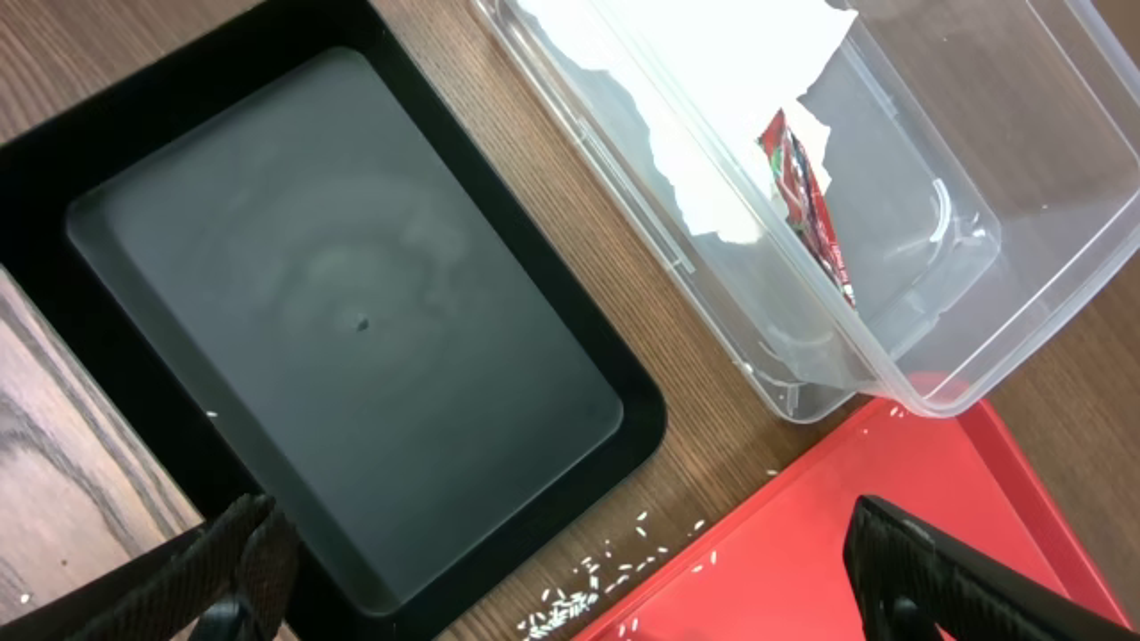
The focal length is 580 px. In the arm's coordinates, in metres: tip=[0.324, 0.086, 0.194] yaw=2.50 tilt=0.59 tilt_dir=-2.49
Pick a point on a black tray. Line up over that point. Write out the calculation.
Black tray: pixel (298, 282)
Going straight down, the gripper lands at: (495, 430)
Error right in the image ≈ -0.099 m
Error up in the image ≈ 0.072 m
Image right, in the arm's axes = (cos(yaw), sin(yaw)) = (cos(2.50), sin(2.50)) = (-0.801, 0.598)
Image up, in the arm's axes = (-sin(yaw), cos(yaw)) = (-0.598, -0.801)
Move = error right × image right + error up × image up = -0.099 × (-0.801, 0.598) + 0.072 × (-0.598, -0.801) = (0.036, -0.117) m
Goal = tip + move = (0.324, 0.086) + (0.036, -0.117) = (0.360, -0.031) m
Distance to move = √(0.036² + (-0.117)²) = 0.122 m
Lined up before moving (within 0.02 m)? 0.122 ≥ 0.02, so no
